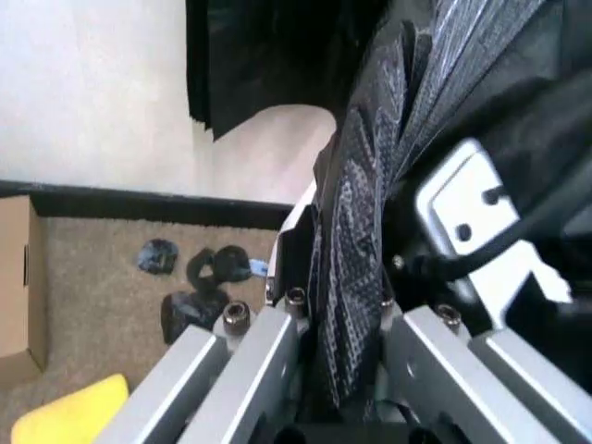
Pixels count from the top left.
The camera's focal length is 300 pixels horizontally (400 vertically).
- Which one is deeper in the image, pixel (530, 362) or the bag located at (357, 213)?
- The bag located at (357, 213).
- Which one is deeper in the image, pixel (75, 154) or pixel (245, 197)?
- Pixel (245, 197).
- Which one is deeper in the image, pixel (88, 361) or pixel (341, 406)?
- Pixel (88, 361).
- Which one is deeper in the image, pixel (156, 152) or pixel (357, 166)?
- Pixel (156, 152).
- distance from the bag located at (357, 213) to pixel (357, 166) in m?
- 0.012 metres.
